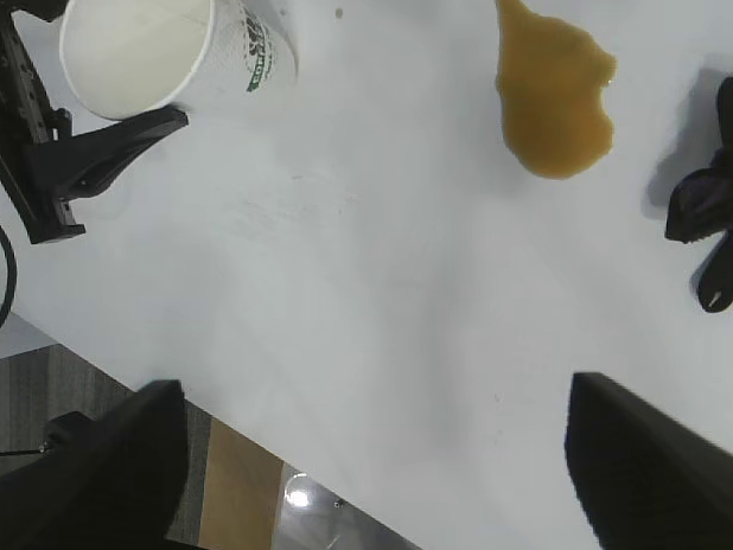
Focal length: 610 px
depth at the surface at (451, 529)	0.38 m.
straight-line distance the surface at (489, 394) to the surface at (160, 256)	0.28 m.
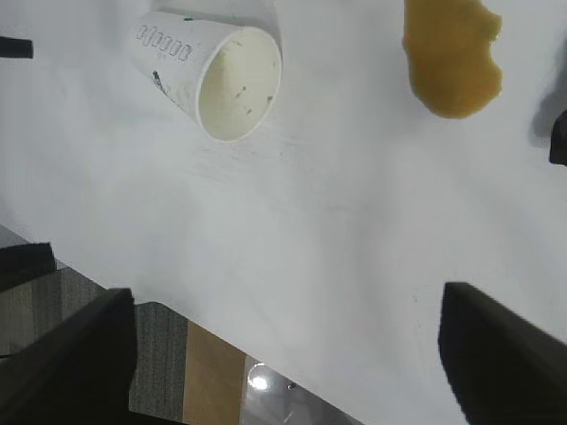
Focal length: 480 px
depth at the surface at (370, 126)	0.35 m.
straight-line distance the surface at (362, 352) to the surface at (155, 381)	1.50 m.
